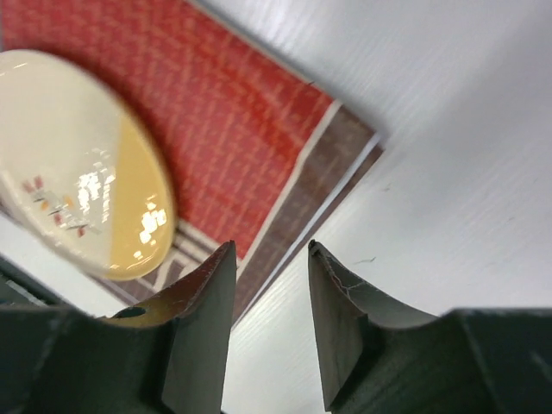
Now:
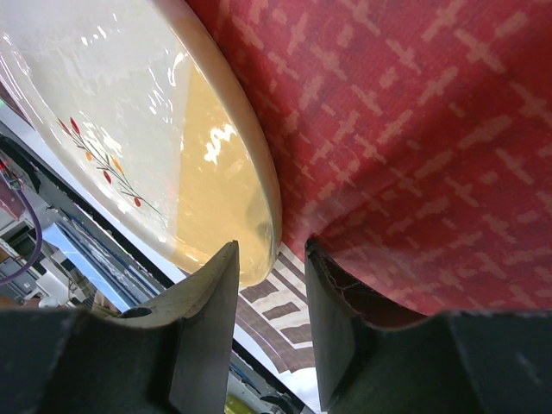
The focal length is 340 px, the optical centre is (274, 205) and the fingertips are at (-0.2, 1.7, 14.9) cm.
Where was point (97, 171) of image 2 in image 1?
[47, 217]
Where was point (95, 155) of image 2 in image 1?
[51, 202]
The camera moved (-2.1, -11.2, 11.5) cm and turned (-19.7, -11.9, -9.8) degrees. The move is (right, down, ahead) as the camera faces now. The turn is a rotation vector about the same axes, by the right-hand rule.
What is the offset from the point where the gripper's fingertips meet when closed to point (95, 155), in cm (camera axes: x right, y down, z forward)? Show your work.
In image 1: (51, 202)
Lens distortion: small
Corrected for the turn = (51, 202) rotated by (19.7, 11.9, 9.8) degrees = (142, 55)
Disparity in y = 55 - 155 = -100 px
Pixels from centre = 55 - 205 = -150 px
Depth = (focal length · move down - pixels from centre · move ahead) / disparity = (340 · (-11.2) - (-150) · 11.5) / (-100) = (-3808 - (-1725)) / (-100) = -2083 / (-100) = 20.8 cm
Right of the camera = (x - centre x) · depth / focal length = (95 - 274) · 20.8 / 340 = -11.0 cm
Down from the camera = (y - centre y) · depth / focal length = (155 - 205) · 20.8 / 340 = -3.1 cm
Offset = (right, down, depth) - fingertips = (-11.0, -3.1, 20.8) - (-0.2, 1.7, 14.9) = (-10.8, -4.8, 5.9) cm
Is that point where the fingertips would close? no
